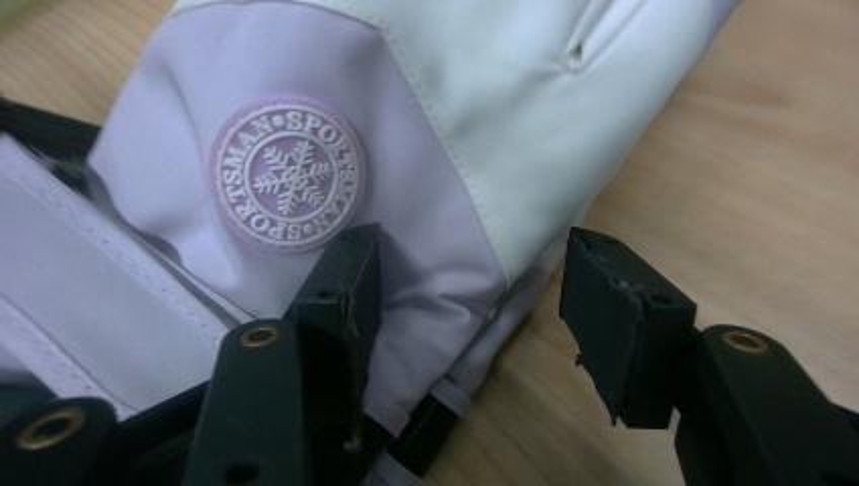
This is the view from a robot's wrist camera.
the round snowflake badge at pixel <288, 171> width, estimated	2.9 centimeters.
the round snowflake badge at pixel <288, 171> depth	8.6 centimeters.
